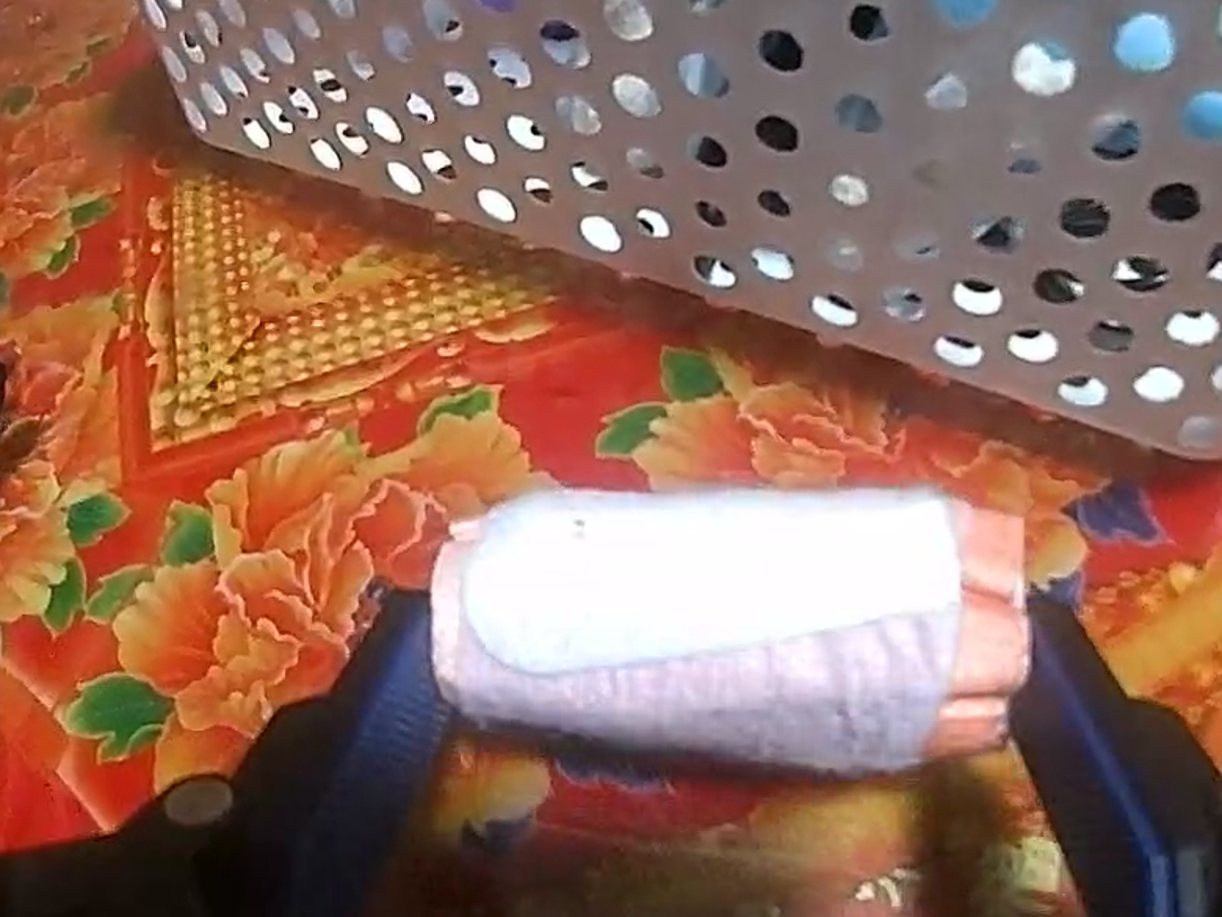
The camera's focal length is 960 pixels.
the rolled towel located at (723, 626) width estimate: 0.035 meters
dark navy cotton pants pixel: no dark navy cotton pants in view
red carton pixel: no red carton visible
